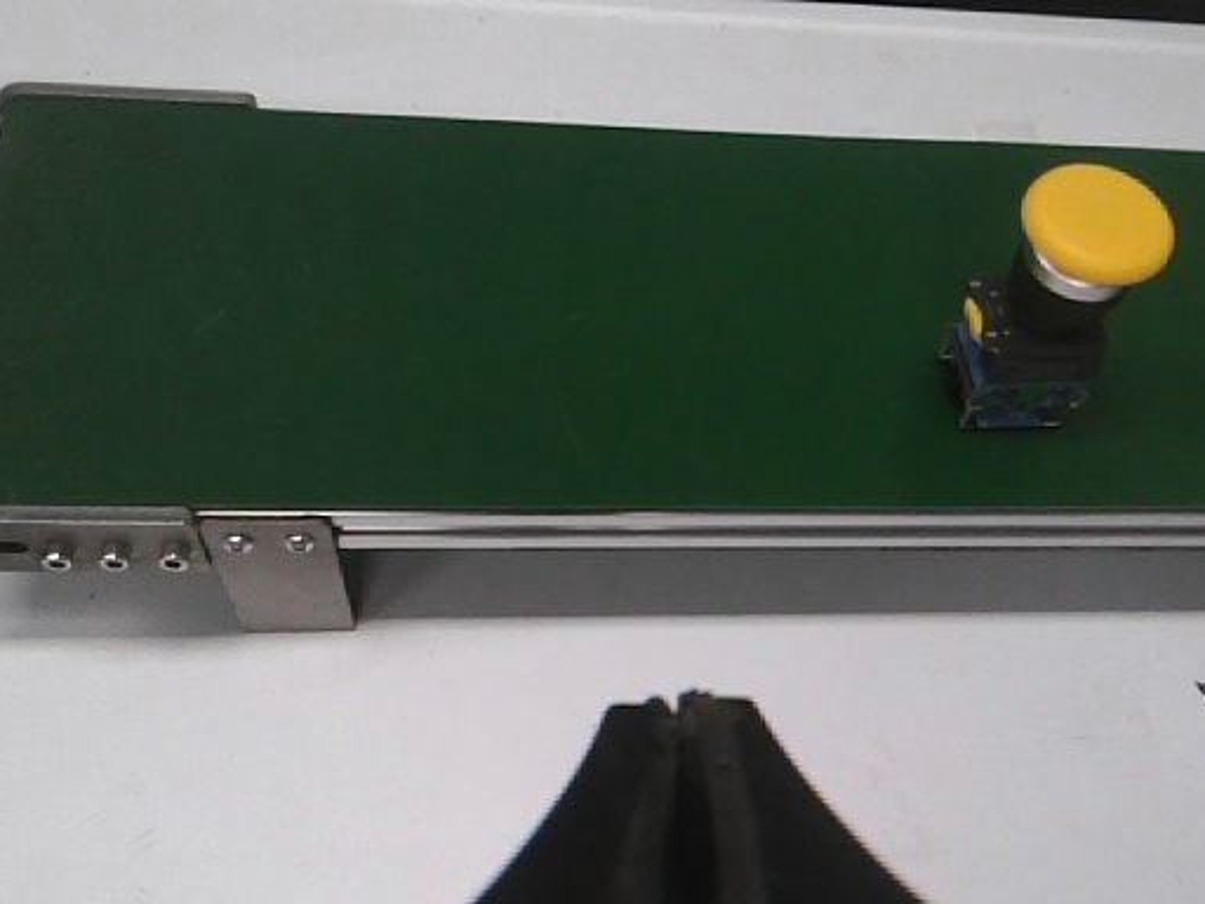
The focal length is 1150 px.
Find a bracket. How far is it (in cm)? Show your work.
Location: (276, 573)
Edge pixels: (220, 574), (342, 574)
Span in pixels = 342 - 220 = 122 px
True span ≈ 3.3 cm
Depth = focal length * true span / span in pixels = 1150 * 3.3 / 122 = 31.1 cm
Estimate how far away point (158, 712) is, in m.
0.342
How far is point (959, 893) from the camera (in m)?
0.345
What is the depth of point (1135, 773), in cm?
37.1
